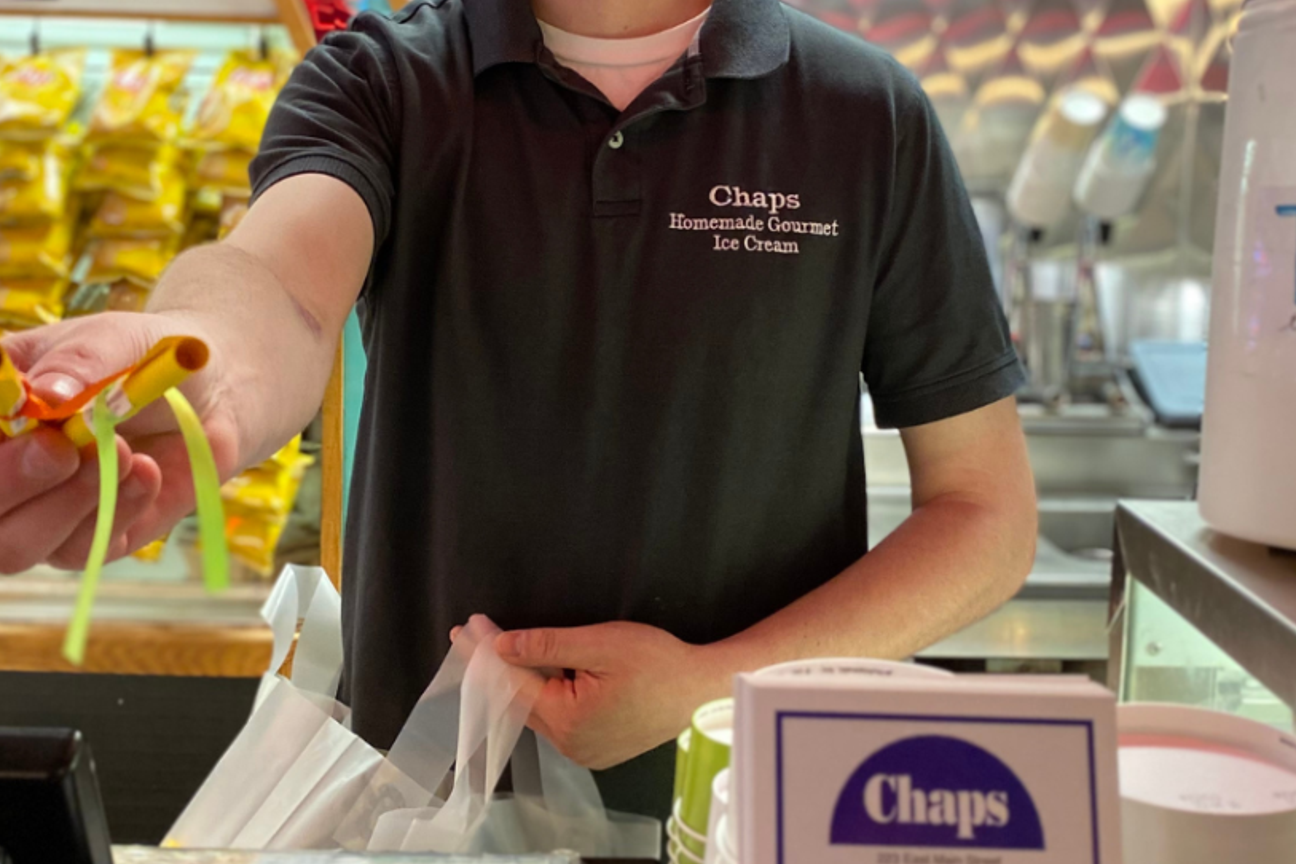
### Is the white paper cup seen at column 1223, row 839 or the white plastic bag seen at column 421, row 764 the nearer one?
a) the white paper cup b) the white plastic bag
a)

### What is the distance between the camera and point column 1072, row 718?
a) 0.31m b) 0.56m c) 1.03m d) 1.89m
c)

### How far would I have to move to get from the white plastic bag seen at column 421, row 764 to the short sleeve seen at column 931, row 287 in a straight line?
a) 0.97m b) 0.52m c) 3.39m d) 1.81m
b)

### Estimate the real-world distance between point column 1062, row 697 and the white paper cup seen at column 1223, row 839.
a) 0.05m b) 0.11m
b)

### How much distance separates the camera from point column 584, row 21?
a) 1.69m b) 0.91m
a)

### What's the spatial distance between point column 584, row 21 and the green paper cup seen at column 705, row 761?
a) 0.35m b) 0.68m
b)

